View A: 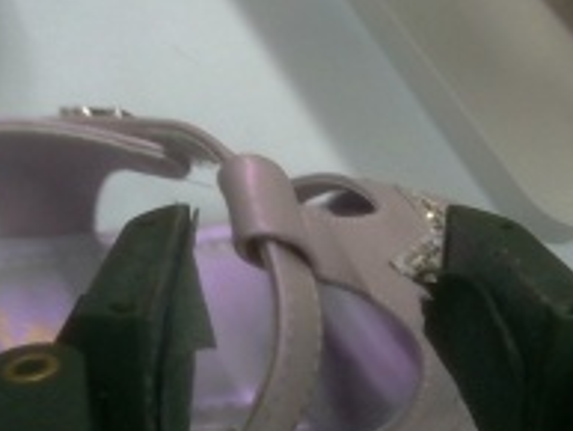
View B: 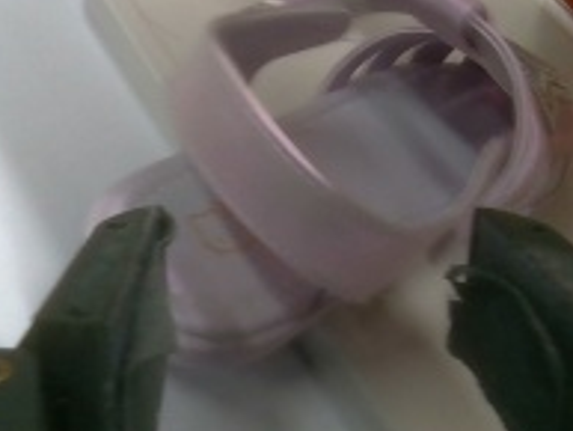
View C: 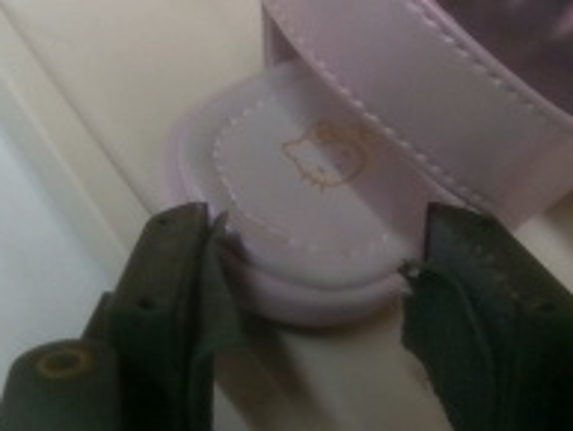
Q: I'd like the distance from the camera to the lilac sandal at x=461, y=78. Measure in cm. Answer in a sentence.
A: The depth of the lilac sandal at x=461, y=78 is 8.3 centimeters.
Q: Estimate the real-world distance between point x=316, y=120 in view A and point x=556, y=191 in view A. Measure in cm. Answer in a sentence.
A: In the real scene, point x=316, y=120 in view A and point x=556, y=191 in view A are separated by 8.9 centimeters, point to point.
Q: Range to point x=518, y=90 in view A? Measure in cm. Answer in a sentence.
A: Relative to the camera, point x=518, y=90 in view A sits at a depth of 25.2 centimeters.
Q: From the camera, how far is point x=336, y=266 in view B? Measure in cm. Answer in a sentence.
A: Point x=336, y=266 in view B sits 12.0 centimeters from the camera.
